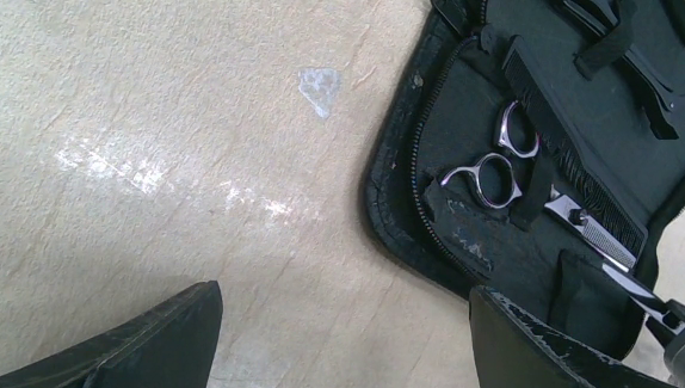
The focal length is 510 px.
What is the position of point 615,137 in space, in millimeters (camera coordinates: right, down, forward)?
(149, -31, 271)

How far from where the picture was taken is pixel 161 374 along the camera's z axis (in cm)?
10.6

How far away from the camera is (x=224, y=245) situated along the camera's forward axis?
0.533 ft

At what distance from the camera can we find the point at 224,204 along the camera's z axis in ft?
0.533

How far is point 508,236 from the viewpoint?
230 millimetres

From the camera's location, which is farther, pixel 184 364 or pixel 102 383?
pixel 184 364

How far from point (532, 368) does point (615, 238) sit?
221mm

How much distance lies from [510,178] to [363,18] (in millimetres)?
94

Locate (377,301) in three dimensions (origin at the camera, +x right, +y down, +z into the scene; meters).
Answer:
(0.014, 0.042, 0.197)

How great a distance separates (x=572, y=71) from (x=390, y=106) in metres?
0.106

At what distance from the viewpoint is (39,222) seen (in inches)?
5.30

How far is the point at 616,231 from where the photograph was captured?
28.1 centimetres

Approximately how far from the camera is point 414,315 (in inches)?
8.19

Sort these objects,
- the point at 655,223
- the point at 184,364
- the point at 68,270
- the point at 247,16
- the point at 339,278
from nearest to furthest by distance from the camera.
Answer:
the point at 184,364, the point at 68,270, the point at 247,16, the point at 339,278, the point at 655,223

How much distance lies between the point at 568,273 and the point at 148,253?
0.200 meters

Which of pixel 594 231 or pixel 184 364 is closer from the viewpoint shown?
pixel 184 364

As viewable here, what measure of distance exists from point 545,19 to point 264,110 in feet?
0.463

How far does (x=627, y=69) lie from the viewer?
0.824 feet

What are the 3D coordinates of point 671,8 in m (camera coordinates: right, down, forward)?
(0.169, -0.095, 0.255)

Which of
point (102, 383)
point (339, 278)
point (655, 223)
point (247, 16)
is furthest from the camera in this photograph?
point (655, 223)

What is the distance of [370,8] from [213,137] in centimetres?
7.8

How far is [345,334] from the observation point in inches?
7.44
